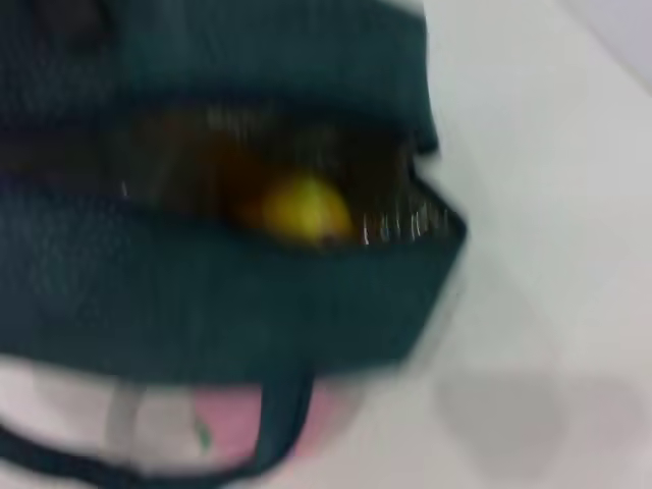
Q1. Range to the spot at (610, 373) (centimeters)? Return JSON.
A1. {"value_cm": 33.2}

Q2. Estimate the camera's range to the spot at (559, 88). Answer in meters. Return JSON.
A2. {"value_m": 0.429}

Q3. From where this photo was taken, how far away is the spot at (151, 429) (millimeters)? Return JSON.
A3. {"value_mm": 300}

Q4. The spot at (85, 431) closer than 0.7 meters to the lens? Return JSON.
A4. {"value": true}

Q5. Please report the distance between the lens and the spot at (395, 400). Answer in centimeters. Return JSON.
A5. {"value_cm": 31.6}

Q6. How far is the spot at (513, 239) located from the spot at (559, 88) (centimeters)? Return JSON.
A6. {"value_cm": 13.1}

